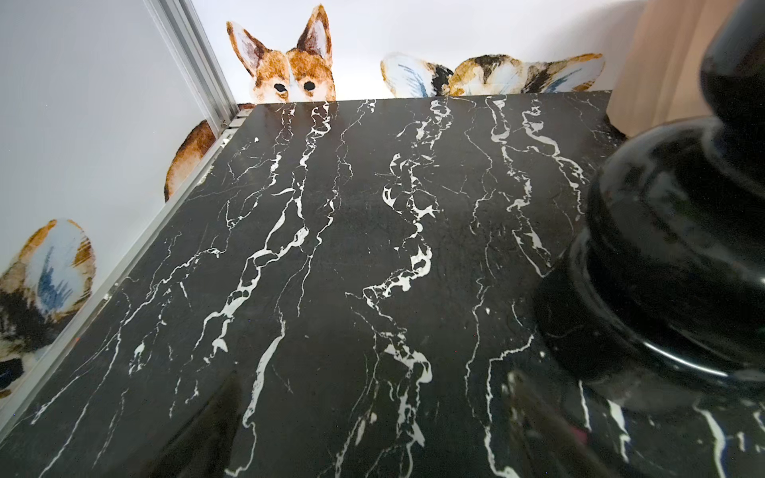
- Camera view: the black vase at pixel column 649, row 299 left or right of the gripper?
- I'm going with right.
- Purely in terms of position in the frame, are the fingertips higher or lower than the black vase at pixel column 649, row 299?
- In the frame, the fingertips appear lower than the black vase at pixel column 649, row 299.
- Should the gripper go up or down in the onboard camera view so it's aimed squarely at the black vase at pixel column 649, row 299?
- Needs to go up.
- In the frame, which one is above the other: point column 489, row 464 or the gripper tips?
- The gripper tips appear above point column 489, row 464 in the frame.
